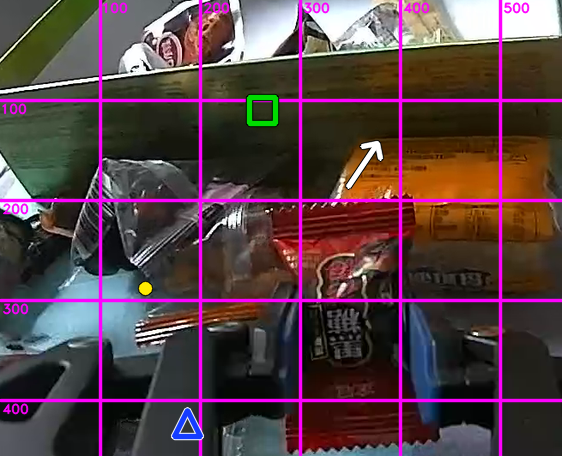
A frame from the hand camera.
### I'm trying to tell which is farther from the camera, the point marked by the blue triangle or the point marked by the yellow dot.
the point marked by the yellow dot

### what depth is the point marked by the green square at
238 millimeters

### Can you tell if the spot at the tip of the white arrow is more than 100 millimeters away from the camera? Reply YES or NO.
YES

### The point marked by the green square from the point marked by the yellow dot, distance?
88 millimeters

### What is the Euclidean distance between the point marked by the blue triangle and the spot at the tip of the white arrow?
164 millimeters

